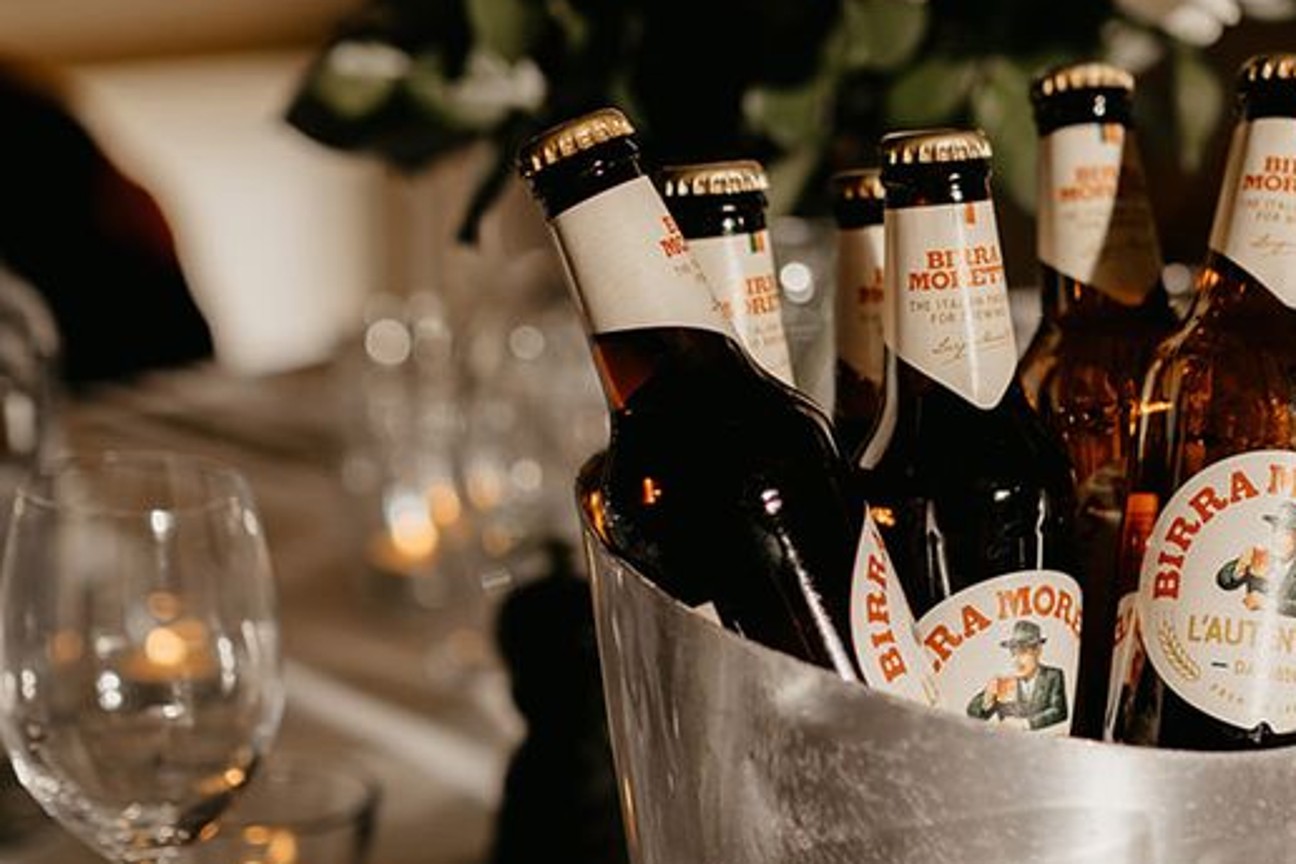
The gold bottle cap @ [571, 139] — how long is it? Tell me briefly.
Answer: Around 1.2 inches, longest side.
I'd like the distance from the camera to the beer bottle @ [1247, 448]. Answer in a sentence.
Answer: I'd estimate 37.4 inches.
